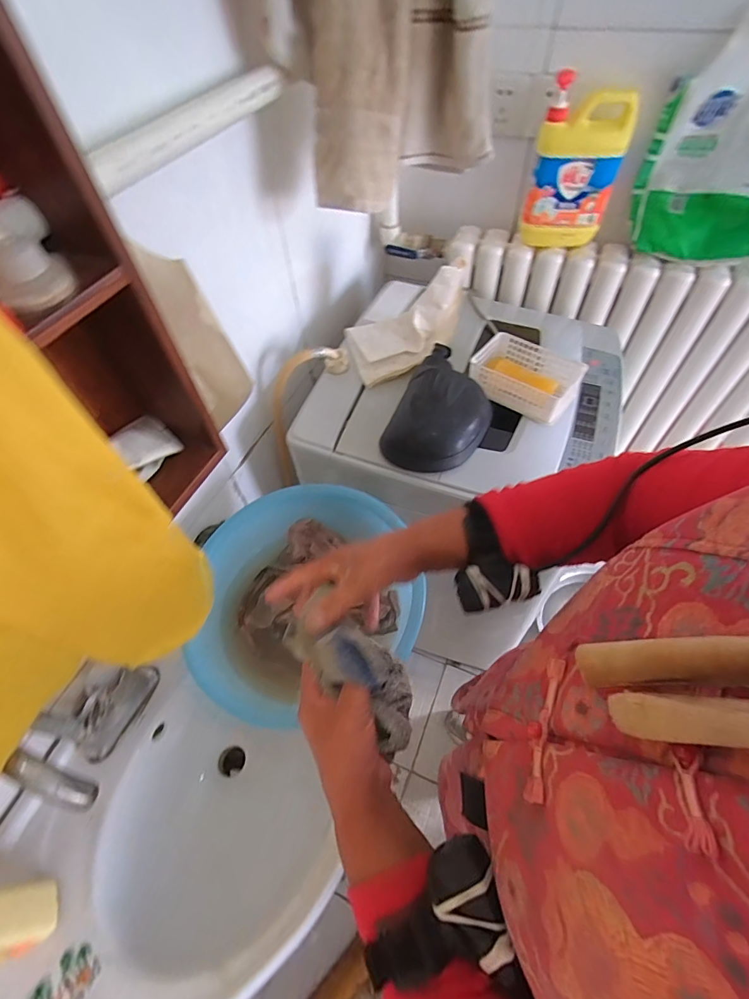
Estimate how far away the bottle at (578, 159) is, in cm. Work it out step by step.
Endpoints: (600, 90), (549, 248)
Physical span ≈ 29.8 cm
Apparent span = √((600 - 549)² + (248 - 90)²) = 166 px
Focal length ≈ 440 px
Depth = focal length · physical span / apparent span = 440 · 29.8 / 166 = 79.0 cm
